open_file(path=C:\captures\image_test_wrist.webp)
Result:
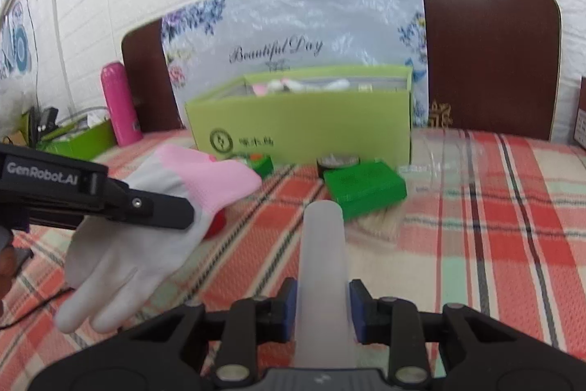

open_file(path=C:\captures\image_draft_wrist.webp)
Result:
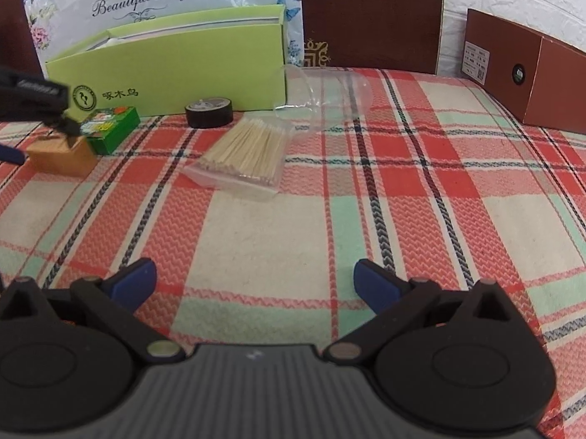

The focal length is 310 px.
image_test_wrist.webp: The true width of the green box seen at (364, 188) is 2.5 inches.
